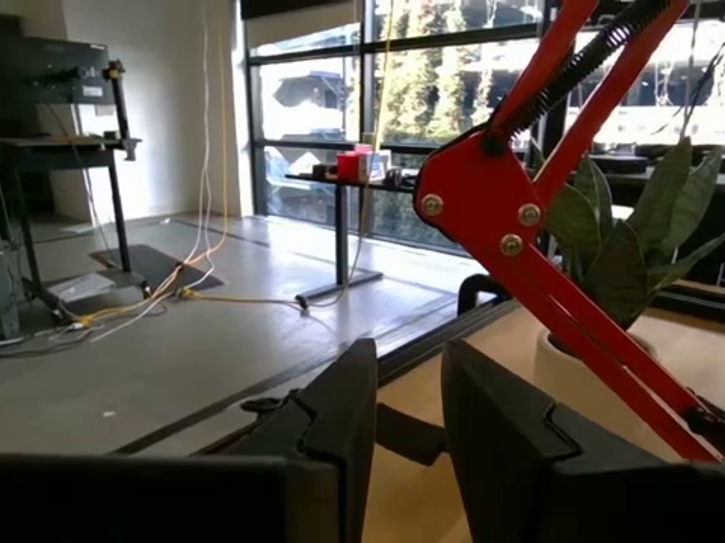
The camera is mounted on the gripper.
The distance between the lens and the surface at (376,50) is 370.7 cm.
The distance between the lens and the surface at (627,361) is 21.9 cm.
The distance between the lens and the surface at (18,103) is 265.0 cm.
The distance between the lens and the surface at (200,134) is 474.3 cm.
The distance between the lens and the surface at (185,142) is 467.3 cm.
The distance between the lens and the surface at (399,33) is 356.4 cm.
